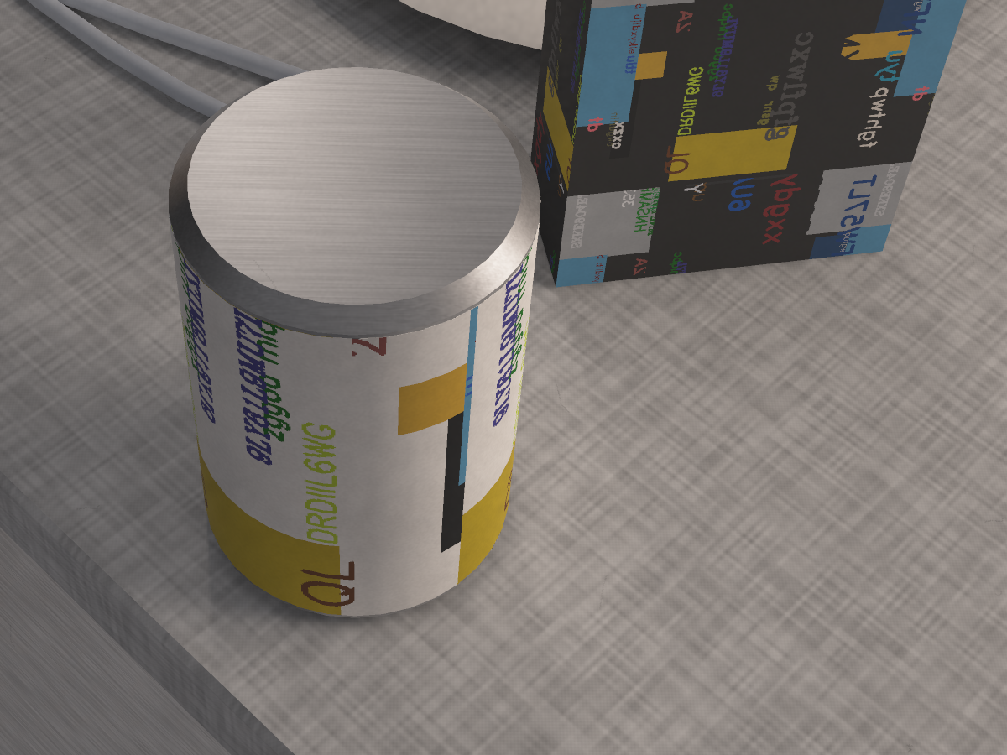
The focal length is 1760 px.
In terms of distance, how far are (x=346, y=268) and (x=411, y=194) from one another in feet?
0.077

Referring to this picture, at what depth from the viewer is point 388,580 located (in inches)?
15.64

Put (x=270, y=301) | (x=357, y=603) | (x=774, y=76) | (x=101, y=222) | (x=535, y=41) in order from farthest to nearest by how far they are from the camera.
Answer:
1. (x=535, y=41)
2. (x=101, y=222)
3. (x=774, y=76)
4. (x=357, y=603)
5. (x=270, y=301)

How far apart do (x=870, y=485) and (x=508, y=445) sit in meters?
0.105

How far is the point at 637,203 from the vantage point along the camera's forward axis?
18.11 inches

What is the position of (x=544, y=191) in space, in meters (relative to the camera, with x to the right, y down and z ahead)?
(0.011, -0.051, 0.480)

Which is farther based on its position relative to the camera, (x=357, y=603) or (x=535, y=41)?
(x=535, y=41)

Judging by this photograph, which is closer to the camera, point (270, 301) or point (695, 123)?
point (270, 301)

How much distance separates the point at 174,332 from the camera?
463mm

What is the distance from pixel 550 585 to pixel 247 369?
0.110 m

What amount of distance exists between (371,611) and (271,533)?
3.4 cm

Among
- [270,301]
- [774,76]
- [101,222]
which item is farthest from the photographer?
[101,222]

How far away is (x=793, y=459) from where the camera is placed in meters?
0.449

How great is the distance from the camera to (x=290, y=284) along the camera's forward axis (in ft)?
1.082

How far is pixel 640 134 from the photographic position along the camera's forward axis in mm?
440

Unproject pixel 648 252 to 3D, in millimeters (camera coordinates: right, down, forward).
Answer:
(39, -34, 476)

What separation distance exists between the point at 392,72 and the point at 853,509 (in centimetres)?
16.4

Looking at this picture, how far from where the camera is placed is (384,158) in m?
0.352

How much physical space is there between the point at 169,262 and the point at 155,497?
0.255 feet

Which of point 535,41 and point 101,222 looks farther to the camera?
point 535,41

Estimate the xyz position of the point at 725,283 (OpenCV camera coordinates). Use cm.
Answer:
(6.1, -2.6, 48.6)

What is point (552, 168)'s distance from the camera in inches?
18.35

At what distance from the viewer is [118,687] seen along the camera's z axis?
4.332 feet
